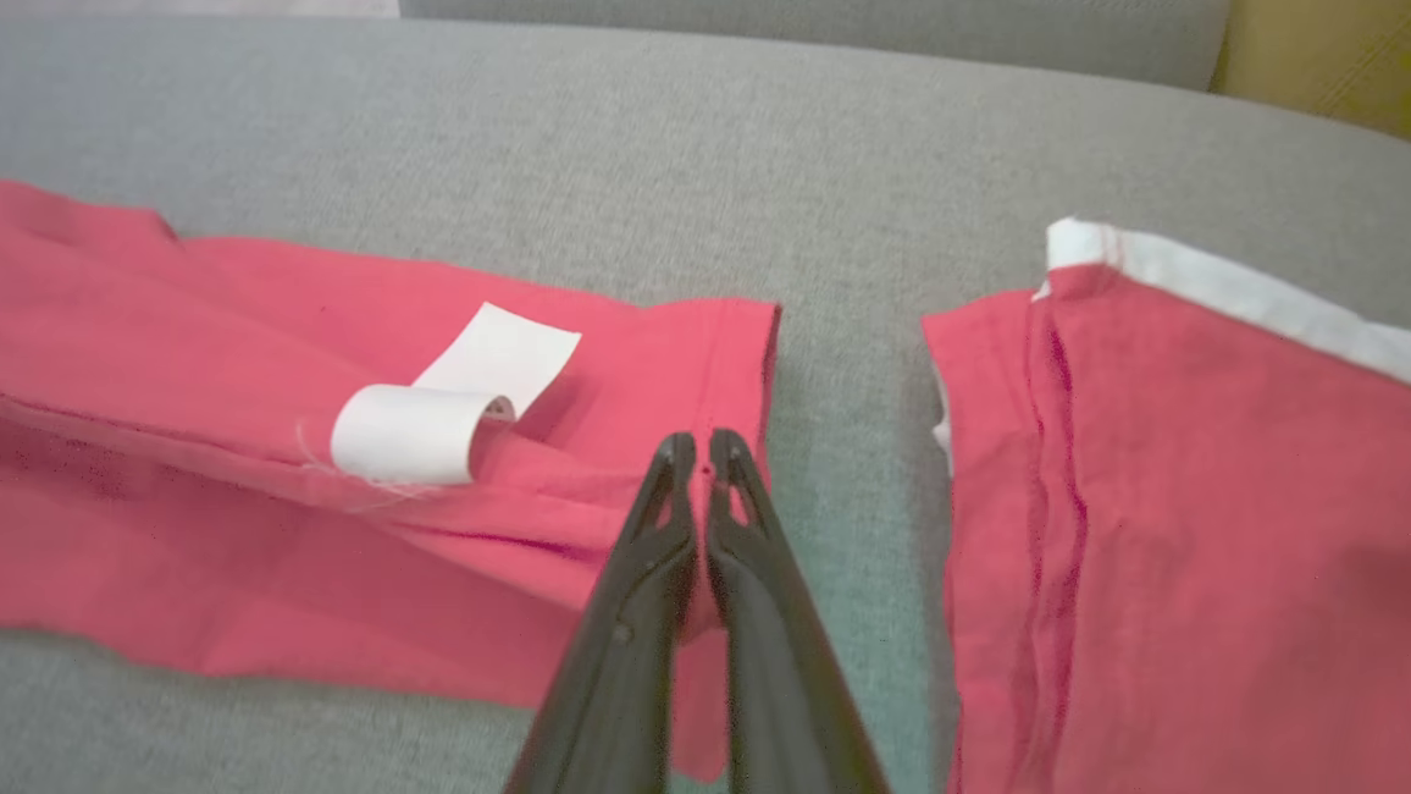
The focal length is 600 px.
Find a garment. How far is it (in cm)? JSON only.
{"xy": [142, 358], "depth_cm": 14.1}
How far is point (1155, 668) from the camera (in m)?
0.12
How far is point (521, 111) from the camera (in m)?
0.24
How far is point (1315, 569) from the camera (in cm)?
12.0
